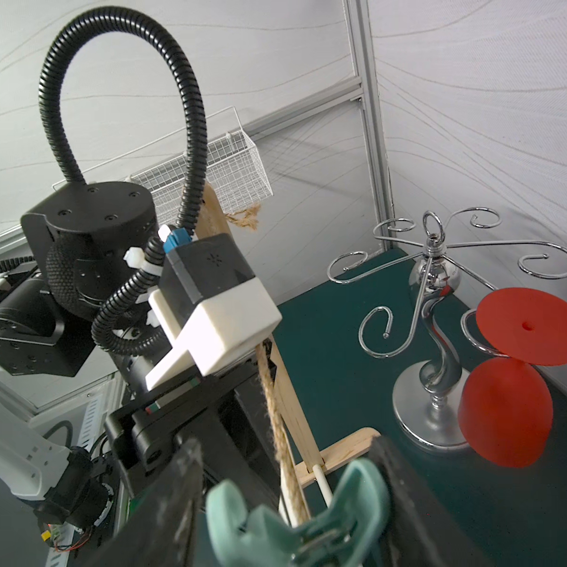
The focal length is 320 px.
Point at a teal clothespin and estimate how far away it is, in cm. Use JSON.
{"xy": [338, 536], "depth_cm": 7.4}
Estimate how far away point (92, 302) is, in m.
0.202
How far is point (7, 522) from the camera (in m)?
0.607
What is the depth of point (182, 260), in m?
0.131
